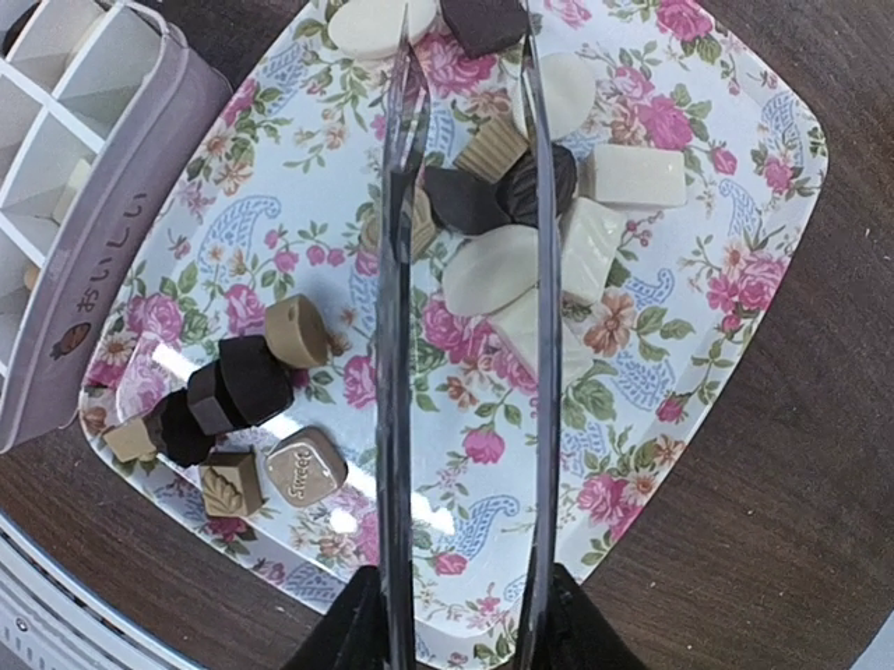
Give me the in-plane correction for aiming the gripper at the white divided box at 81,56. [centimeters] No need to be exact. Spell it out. thirteen centimetres left, thirteen centimetres up
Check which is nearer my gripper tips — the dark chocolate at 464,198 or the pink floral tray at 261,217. the dark chocolate
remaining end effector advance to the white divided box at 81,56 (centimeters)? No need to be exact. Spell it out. eight centimetres
